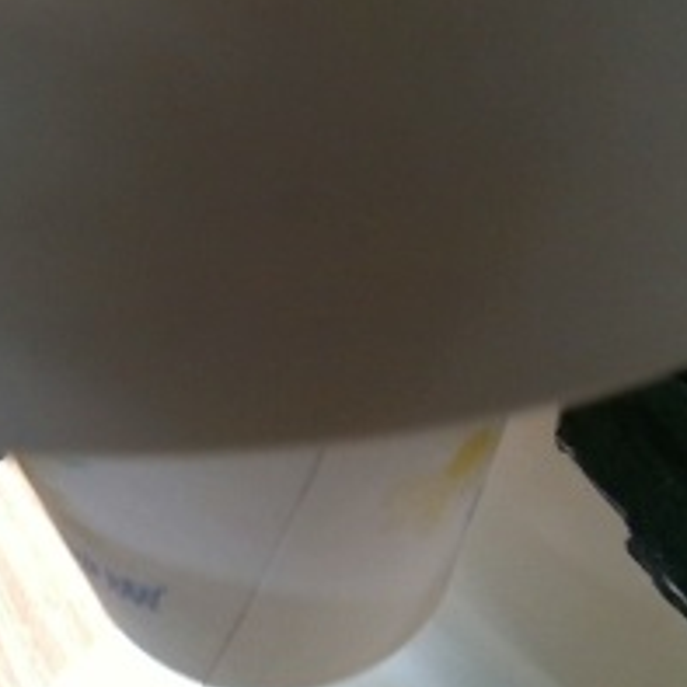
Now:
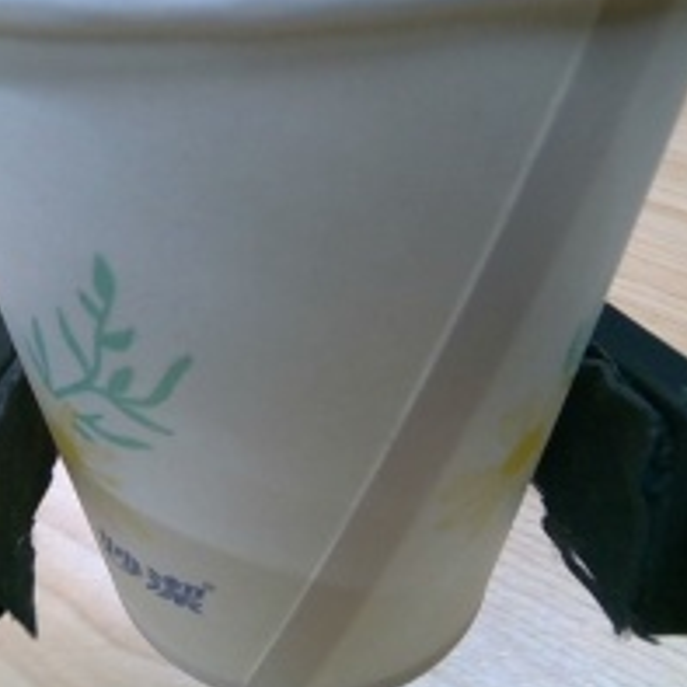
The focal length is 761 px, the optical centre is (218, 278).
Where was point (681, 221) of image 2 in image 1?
out of view
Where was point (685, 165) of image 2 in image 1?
out of view
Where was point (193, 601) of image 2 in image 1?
on the gripper
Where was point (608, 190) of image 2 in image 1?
moved
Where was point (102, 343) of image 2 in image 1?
moved
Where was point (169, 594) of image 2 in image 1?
on the gripper
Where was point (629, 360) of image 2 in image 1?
on the gripper
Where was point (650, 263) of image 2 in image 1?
out of view
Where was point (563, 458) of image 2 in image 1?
on the gripper
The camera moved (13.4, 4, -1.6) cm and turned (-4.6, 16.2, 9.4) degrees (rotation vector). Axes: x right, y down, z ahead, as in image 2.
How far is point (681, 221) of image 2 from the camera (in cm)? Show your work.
Same point in image 1: out of view, so can't triangulate
Estimated depth ≈ 26.7 cm
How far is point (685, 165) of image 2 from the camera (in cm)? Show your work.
Same point in image 1: out of view, so can't triangulate
Estimated depth ≈ 29.2 cm
